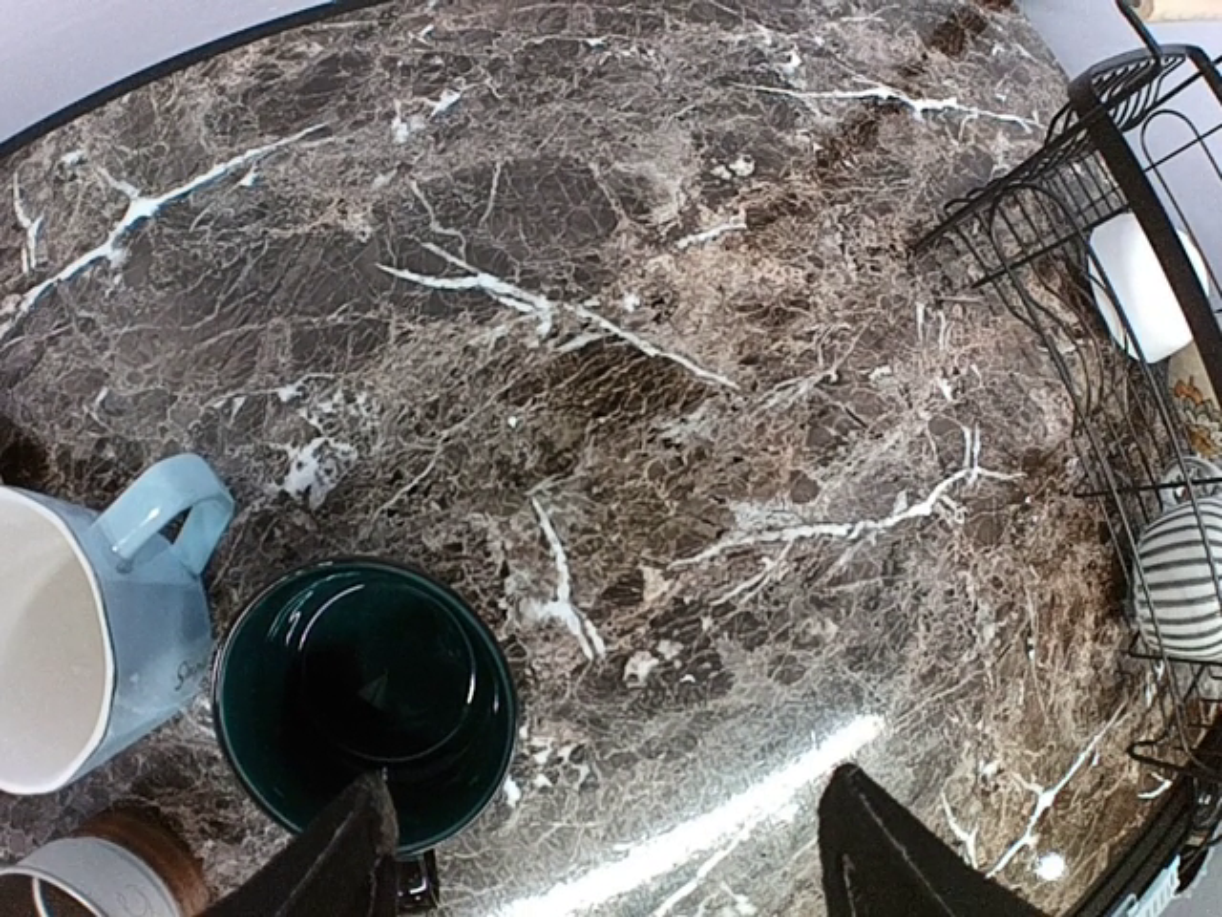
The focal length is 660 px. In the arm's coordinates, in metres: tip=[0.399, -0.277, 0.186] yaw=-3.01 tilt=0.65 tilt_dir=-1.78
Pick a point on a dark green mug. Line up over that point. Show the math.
Dark green mug: pixel (354, 669)
Going straight down, the gripper lands at: (506, 675)
Gap right in the picture ≈ -0.061 m
Gap up in the picture ≈ 0.003 m
Picture right, in the arm's axes = (cos(yaw), sin(yaw)) = (cos(-3.01), sin(-3.01)) = (-0.991, -0.131)
Picture up, in the arm's axes = (-sin(yaw), cos(yaw)) = (0.131, -0.991)
Move = gap right × picture right + gap up × picture up = -0.061 × (-0.991, -0.131) + 0.003 × (0.131, -0.991) = (0.061, 0.005) m
Target = tip + move = (0.399, -0.277) + (0.061, 0.005) = (0.460, -0.272) m
Distance to move = √(0.061² + 0.005²) = 0.061 m
Lined up already (within 0.02 m)? 0.061 ≥ 0.02, so no
